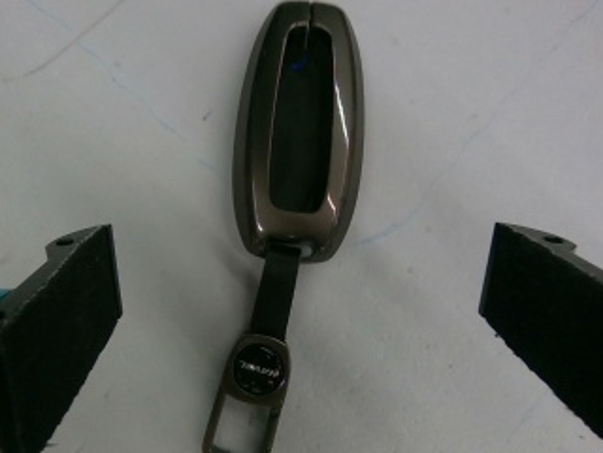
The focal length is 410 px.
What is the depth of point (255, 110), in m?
0.127
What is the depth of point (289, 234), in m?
0.122
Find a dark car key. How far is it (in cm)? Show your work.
Pixel: (300, 133)
Endpoints: (237, 223), (344, 235)
Size in the image = sqrt((344 - 237)^2 + (235 - 223)^2) = 108 px
True size: about 3.3 cm
Distance = focal length * true size / size in the image = 410 * 3.3 / 108 = 12.5 cm
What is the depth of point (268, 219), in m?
0.122
